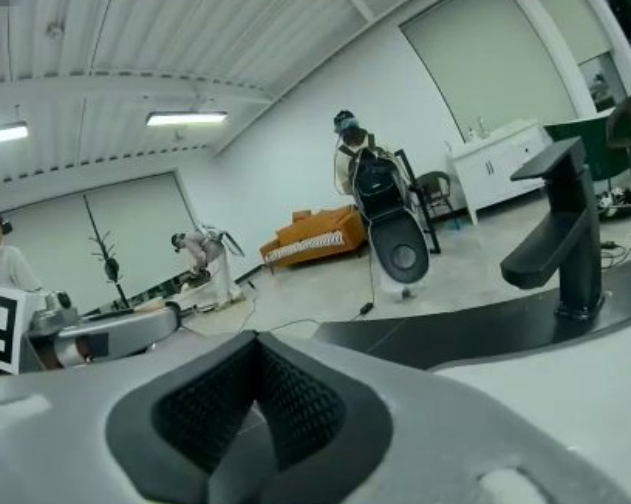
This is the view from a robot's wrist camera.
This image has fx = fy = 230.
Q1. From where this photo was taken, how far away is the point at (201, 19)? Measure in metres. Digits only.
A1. 1.270

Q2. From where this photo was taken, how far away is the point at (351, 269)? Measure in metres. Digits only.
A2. 2.818

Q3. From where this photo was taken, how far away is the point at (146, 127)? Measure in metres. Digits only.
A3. 2.390

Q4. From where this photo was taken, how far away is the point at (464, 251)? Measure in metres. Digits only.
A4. 2.020

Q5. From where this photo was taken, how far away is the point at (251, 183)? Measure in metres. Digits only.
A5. 4.176

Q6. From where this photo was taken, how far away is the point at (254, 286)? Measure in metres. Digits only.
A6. 3.655

